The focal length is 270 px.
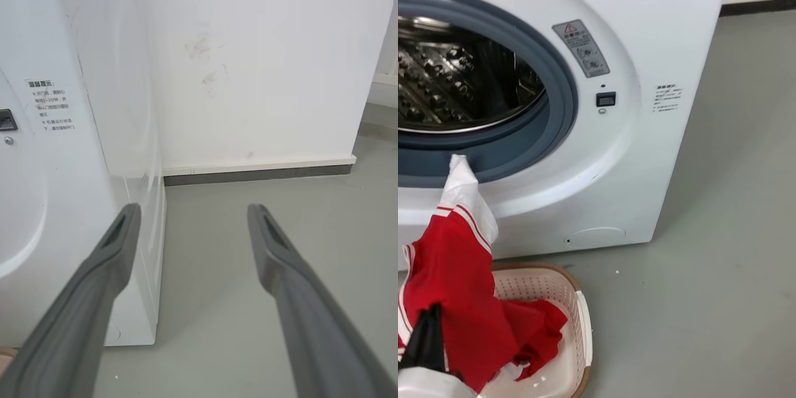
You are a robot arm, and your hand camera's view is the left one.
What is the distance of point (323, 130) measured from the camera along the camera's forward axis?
3.008ft

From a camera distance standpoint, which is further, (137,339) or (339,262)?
(339,262)

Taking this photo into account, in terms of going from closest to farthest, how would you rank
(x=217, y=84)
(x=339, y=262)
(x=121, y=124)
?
(x=121, y=124) < (x=339, y=262) < (x=217, y=84)

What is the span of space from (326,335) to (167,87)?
2.815ft

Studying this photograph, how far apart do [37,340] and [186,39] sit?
83.9cm

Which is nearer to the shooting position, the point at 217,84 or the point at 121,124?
the point at 121,124

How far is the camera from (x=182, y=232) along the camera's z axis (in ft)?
2.717

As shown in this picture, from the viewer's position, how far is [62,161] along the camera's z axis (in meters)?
0.283

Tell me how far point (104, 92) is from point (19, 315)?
0.408 m

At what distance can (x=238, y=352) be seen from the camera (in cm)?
54.5

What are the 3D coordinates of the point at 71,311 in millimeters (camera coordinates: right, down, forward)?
(-32, 29, 68)

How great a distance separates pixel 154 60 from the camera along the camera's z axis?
0.780 metres

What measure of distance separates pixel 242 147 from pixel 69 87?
0.759 metres

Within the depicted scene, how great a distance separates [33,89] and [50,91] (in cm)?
1.5

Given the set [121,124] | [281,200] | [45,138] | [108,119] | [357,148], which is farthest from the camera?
[357,148]

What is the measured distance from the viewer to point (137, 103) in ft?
1.644

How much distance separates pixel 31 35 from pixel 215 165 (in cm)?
79.1

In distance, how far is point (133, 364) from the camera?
532mm

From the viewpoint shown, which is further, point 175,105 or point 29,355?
point 175,105

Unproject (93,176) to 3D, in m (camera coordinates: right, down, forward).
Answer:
(-0.117, -0.025, 0.296)

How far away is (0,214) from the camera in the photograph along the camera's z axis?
0.349m

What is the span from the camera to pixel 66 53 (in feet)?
0.735

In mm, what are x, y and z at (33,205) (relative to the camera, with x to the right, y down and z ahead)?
(-211, 8, 338)
